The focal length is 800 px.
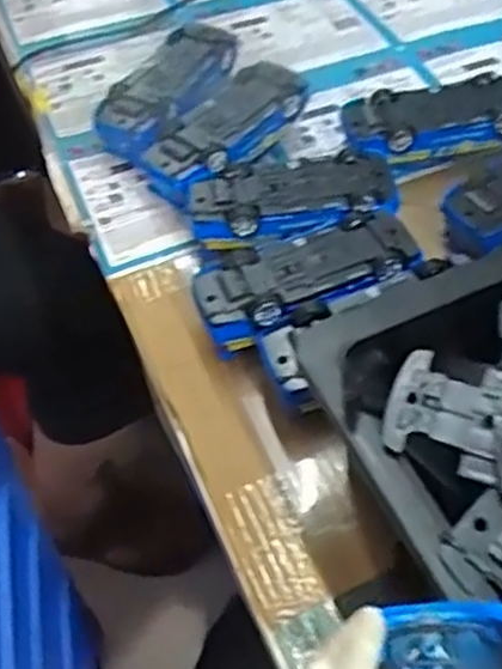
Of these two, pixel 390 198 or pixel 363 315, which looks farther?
pixel 390 198

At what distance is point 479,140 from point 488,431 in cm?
28.7

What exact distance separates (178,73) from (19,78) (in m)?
0.16

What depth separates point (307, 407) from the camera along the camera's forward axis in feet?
1.38

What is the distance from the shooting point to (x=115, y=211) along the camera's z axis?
0.55 metres

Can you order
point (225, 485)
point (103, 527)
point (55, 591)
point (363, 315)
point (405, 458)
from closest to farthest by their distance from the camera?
point (405, 458) < point (363, 315) < point (225, 485) < point (55, 591) < point (103, 527)

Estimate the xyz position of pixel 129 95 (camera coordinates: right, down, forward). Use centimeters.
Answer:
(-8.7, -17.2, 57.2)

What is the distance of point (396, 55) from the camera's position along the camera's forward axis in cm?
65.2

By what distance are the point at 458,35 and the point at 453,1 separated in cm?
4.9

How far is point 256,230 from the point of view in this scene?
0.48m

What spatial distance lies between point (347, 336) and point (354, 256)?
10.9 cm

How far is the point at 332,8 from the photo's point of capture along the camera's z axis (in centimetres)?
70.0

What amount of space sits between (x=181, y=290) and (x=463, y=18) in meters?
0.39

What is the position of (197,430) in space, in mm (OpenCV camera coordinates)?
(-28, 51, 443)

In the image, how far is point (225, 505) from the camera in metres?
0.41

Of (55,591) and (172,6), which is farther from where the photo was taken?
(55,591)

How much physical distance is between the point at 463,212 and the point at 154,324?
0.664 feet

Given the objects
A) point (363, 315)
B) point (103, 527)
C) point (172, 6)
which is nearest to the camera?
point (363, 315)

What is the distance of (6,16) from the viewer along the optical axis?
0.70 meters

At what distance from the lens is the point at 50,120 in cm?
61.3

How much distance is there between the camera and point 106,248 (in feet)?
1.75

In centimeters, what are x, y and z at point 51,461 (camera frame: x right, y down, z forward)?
(-25.8, 16.4, 108.3)

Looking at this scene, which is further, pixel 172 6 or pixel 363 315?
pixel 172 6
